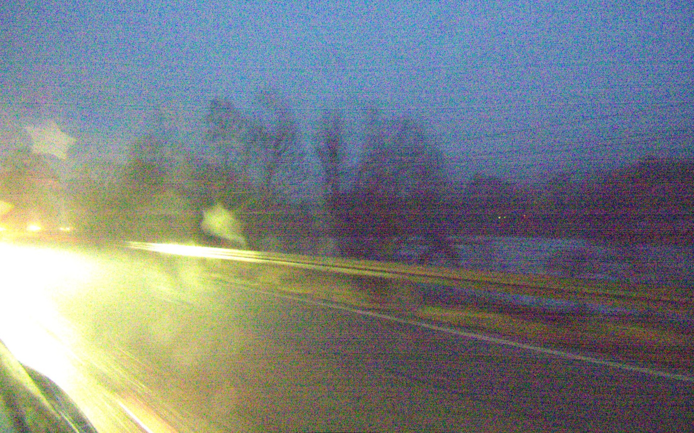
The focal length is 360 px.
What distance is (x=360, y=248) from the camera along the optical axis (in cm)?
4075

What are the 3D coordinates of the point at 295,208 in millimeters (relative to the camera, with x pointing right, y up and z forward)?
(-5918, 923, 46089)

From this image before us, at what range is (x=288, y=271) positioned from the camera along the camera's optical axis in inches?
446

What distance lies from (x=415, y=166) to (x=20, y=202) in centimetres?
8739

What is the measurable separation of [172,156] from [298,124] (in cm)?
8241

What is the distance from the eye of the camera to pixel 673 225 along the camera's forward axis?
24648 mm

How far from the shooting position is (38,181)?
247ft

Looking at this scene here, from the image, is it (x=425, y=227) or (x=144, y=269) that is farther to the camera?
(x=425, y=227)

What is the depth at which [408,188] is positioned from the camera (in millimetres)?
35383

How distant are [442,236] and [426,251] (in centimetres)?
317

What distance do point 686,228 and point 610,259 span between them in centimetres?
733

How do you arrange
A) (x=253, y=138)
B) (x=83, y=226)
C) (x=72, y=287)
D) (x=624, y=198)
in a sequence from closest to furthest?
1. (x=253, y=138)
2. (x=72, y=287)
3. (x=624, y=198)
4. (x=83, y=226)

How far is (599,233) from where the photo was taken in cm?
3012

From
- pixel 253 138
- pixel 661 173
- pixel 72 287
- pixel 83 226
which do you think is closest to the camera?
pixel 253 138

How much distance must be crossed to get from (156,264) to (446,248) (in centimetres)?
3257

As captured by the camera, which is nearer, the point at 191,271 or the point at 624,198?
the point at 191,271

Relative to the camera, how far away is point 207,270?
1116 centimetres

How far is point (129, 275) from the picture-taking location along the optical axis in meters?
10.3

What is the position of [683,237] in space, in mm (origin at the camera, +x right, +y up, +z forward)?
(23320, -1450, 24624)

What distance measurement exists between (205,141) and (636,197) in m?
43.1

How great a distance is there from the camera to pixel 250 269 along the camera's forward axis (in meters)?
10.9

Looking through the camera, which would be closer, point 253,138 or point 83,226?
point 253,138

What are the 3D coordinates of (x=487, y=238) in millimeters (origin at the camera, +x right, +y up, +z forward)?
(13394, -2079, 33229)
